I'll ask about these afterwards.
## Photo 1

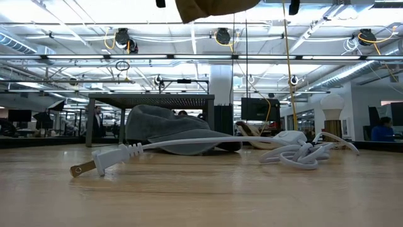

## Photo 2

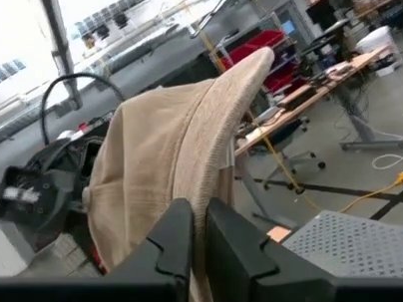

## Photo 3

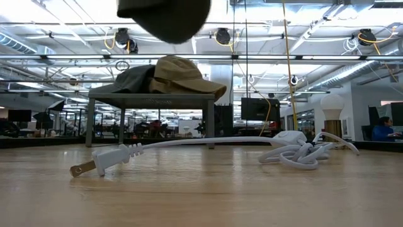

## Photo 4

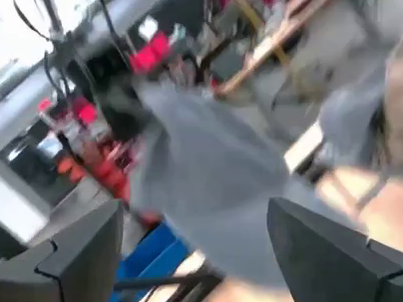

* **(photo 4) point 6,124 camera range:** 432 centimeters.
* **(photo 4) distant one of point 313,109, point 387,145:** Point 313,109.
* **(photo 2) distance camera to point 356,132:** 345 centimeters.
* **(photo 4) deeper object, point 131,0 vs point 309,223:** Point 131,0.
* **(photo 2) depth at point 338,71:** 287 centimeters.
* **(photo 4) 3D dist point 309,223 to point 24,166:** 510 centimeters.
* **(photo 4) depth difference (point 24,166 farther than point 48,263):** 438 centimeters.
